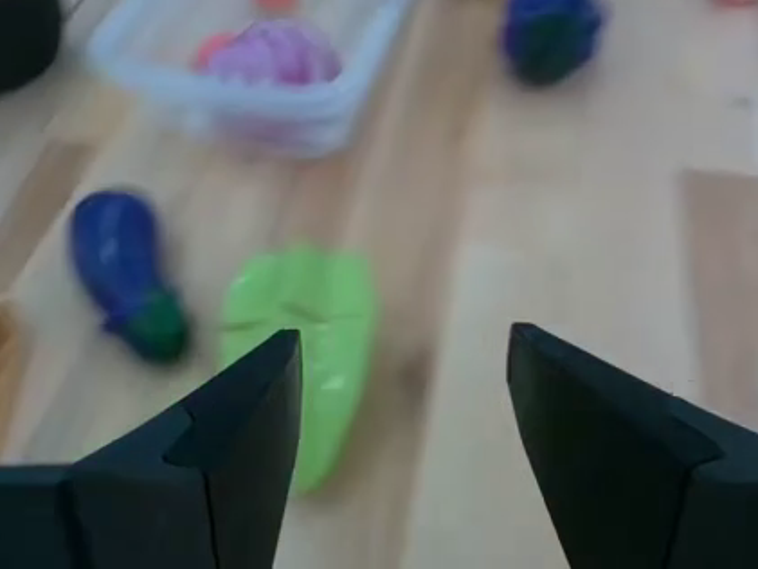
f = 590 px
1. Please report the distance between the lens and the green toy @ <299, 289>.
A. 18 cm B. 26 cm C. 13 cm
A. 18 cm
2. Are you pointing at the green toy @ <299, 289> closely enough that the miss is under 1.6 cm?
A. Yes B. No
B. No
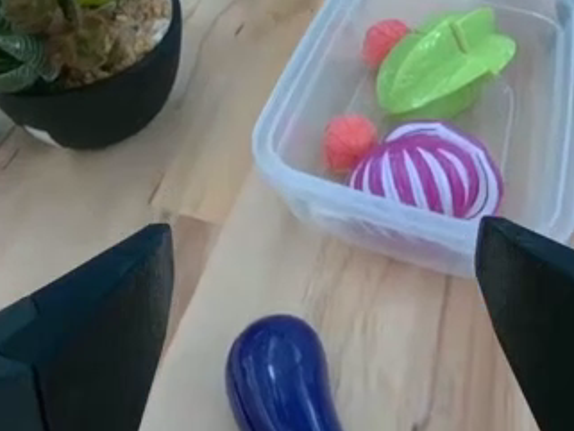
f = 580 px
3. Please report the distance between the lens and the striped purple-white fruit @ <428, 169>.
A. 90 cm B. 23 cm C. 45 cm D. 11 cm
B. 23 cm
4. Are you pointing at the striped purple-white fruit @ <428, 169> closely enough that the miss is under 2 cm?
A. Yes B. No
B. No
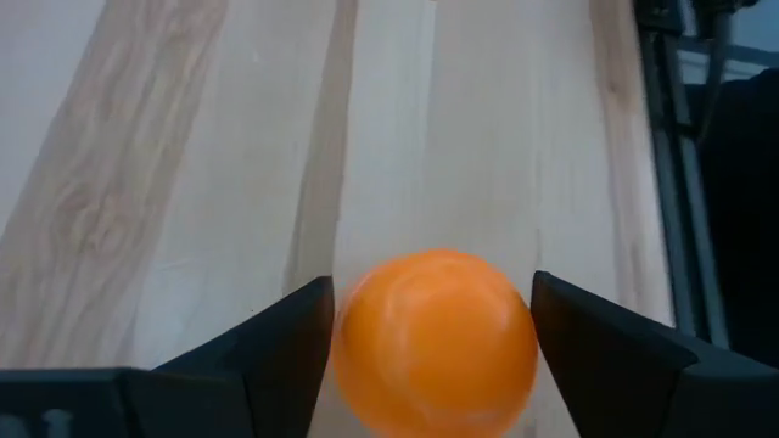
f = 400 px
5. Please report the distance between the lens and the round orange toy fruit @ <433, 357>.
A. 17 cm B. 9 cm C. 31 cm
B. 9 cm
